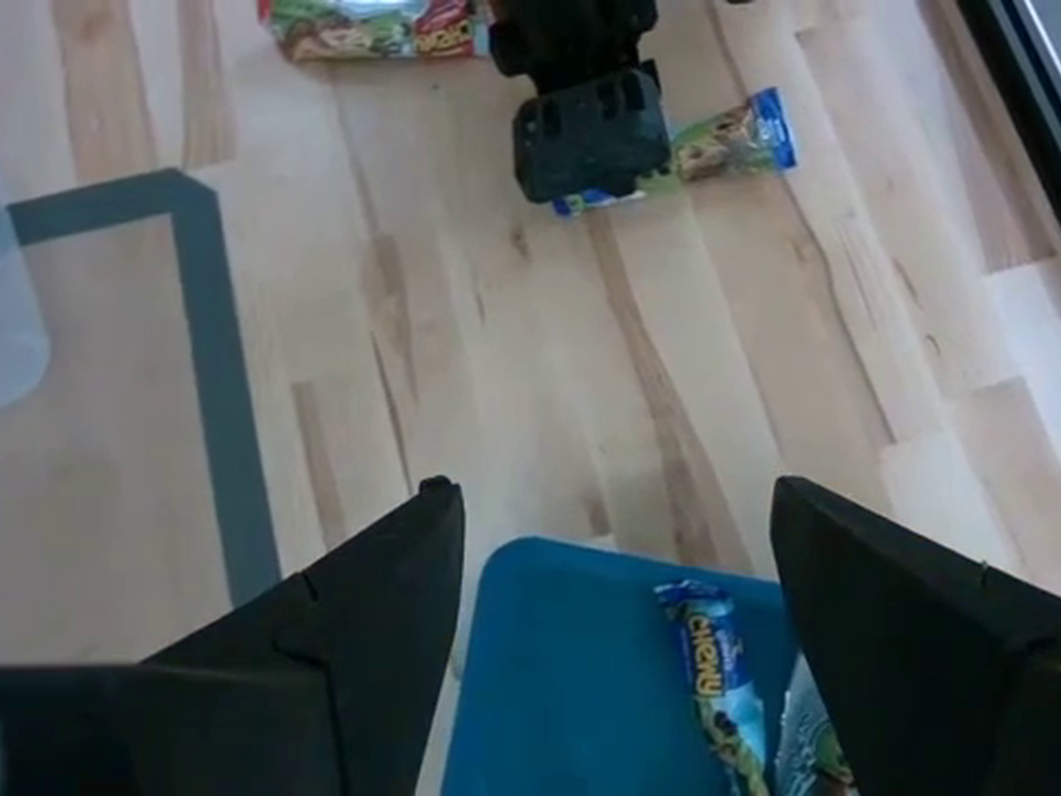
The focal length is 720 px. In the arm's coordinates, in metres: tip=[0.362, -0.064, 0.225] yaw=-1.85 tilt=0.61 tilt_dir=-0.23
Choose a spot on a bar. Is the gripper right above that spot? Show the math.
Bar: at (730, 138)
Where the gripper would land: (605, 561)
Error right in the image ≈ 0.065 m
Error up in the image ≈ 0.207 m
Image right, in the arm's axes = (cos(yaw), sin(yaw)) = (cos(-1.85), sin(-1.85)) = (-0.276, -0.961)
Image up, in the arm's axes = (-sin(yaw), cos(yaw)) = (0.961, -0.276)
Move = error right × image right + error up × image up = 0.065 × (-0.276, -0.961) + 0.207 × (0.961, -0.276) = (0.181, -0.120) m
Goal = tip + move = (0.362, -0.064) + (0.181, -0.120) = (0.543, -0.184) m
Length of the move = √(0.181² + (-0.120)²) = 0.217 m
Lined up (within 0.02 m)? 0.217 ≥ 0.02, so no
